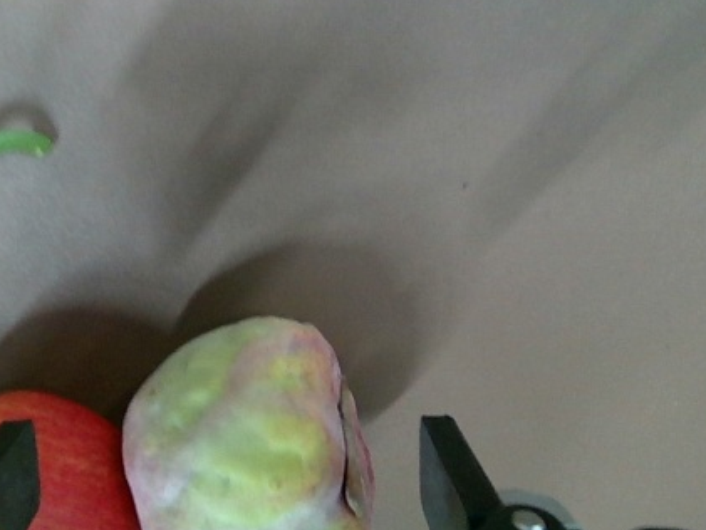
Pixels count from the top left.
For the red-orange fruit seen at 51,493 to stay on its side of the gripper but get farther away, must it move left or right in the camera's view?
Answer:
left
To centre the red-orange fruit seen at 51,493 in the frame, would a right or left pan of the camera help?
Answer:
left
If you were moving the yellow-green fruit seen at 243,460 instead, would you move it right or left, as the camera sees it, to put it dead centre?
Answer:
right
